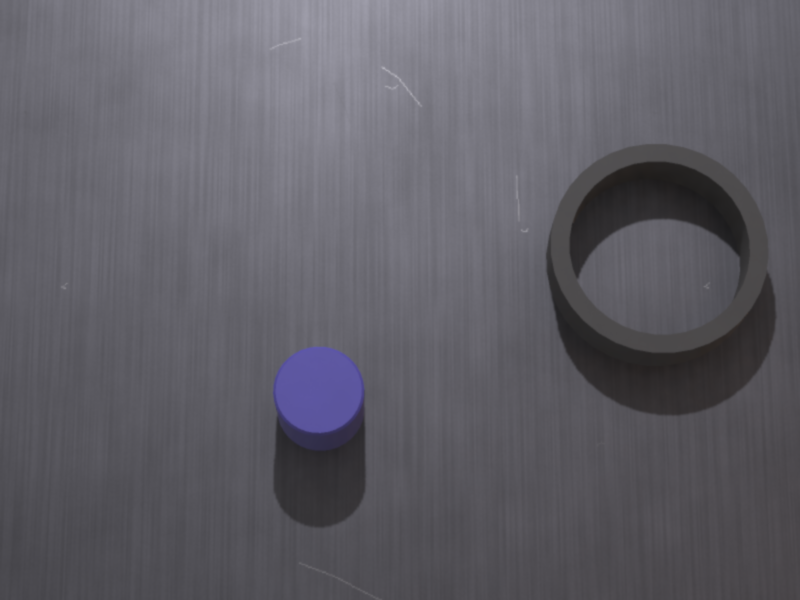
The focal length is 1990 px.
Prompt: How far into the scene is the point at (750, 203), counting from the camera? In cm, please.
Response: Close to 84.0cm.

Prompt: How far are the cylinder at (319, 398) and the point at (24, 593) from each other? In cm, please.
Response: Best guess: 14.7cm.

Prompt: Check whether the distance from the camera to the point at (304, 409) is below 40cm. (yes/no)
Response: no

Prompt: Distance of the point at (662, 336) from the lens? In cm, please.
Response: Estimated at 82.5cm.

